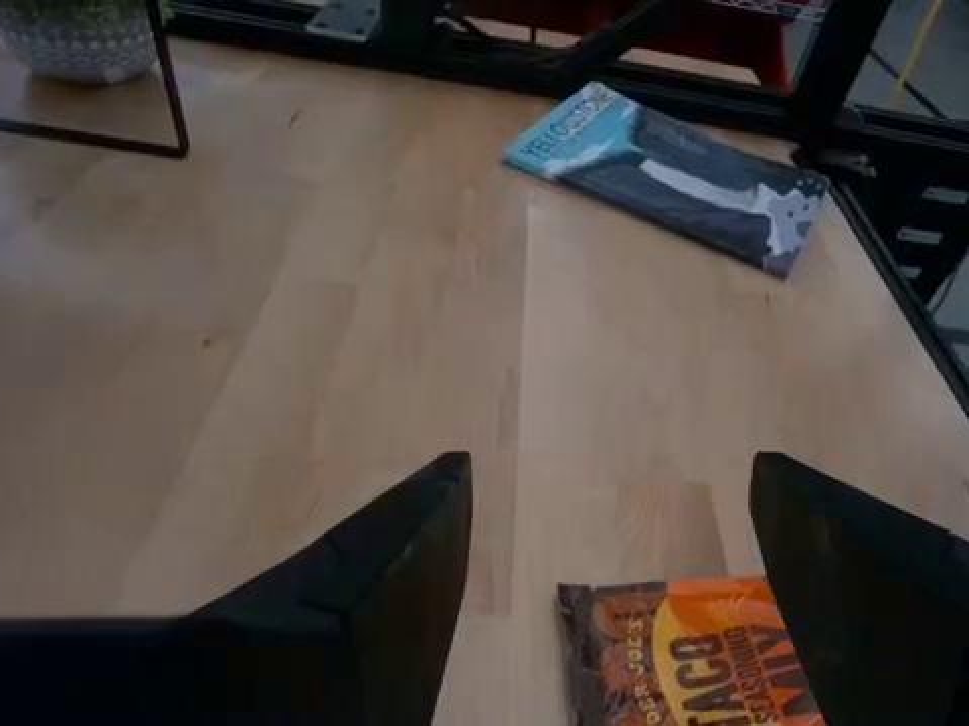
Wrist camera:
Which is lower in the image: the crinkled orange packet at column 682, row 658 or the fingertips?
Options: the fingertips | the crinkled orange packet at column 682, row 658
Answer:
the crinkled orange packet at column 682, row 658
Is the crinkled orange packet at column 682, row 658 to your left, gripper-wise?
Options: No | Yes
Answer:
No
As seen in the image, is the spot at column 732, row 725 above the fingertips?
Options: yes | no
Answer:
no
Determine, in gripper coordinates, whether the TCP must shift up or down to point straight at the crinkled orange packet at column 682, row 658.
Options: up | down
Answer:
down
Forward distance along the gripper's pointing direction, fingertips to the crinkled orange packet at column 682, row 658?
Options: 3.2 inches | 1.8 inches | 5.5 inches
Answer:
3.2 inches
